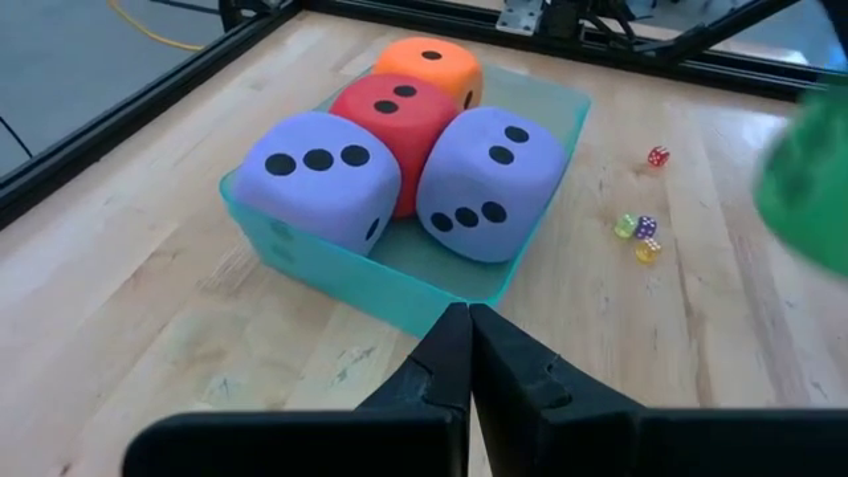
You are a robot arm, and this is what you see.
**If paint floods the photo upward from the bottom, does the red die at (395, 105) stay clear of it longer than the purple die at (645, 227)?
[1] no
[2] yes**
2

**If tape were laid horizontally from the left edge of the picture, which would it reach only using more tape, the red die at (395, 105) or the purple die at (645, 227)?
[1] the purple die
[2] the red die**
1

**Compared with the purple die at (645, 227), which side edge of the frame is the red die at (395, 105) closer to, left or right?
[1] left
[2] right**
1

